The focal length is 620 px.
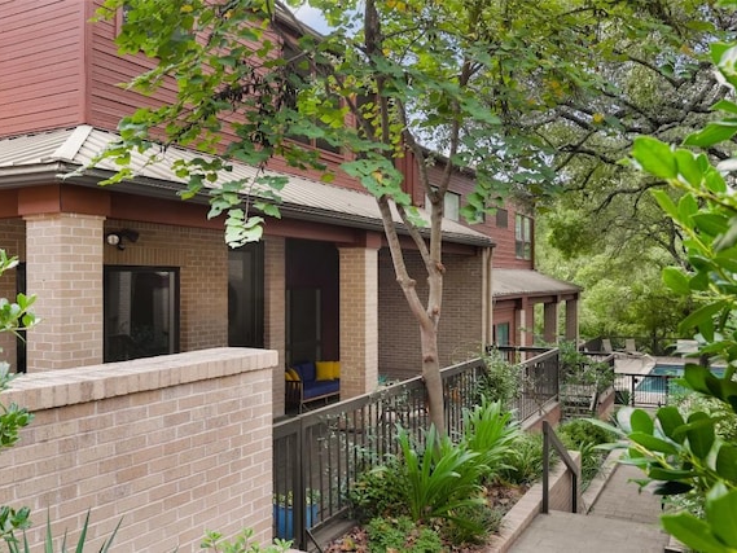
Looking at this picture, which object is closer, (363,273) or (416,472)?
(416,472)

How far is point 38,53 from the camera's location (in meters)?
7.97

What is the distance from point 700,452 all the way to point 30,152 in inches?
284

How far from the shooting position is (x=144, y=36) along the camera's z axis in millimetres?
5153

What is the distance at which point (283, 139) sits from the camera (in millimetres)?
5663

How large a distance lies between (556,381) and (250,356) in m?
8.70

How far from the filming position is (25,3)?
8.20 metres

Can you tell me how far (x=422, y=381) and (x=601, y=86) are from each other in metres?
3.76

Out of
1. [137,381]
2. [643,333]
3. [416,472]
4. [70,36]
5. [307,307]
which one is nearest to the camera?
[137,381]

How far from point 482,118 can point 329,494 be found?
11.2 ft

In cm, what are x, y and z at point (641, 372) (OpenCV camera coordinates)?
(1127, 395, 2507)

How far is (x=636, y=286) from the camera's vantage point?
29027 mm

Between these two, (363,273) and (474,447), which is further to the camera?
(363,273)

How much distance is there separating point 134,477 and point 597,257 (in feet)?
92.0

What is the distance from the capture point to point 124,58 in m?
8.07

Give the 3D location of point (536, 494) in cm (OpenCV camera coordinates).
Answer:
(186, 240, 674)

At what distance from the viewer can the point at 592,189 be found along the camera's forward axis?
578 inches

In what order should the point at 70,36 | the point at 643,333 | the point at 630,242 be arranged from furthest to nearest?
the point at 643,333
the point at 630,242
the point at 70,36

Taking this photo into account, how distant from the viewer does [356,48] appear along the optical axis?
6577 mm

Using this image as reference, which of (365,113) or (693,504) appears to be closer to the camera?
(693,504)

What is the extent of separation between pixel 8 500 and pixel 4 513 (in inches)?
33.7

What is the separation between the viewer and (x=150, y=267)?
9.17m

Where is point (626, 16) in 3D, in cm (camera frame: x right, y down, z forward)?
(270, -272, 637)
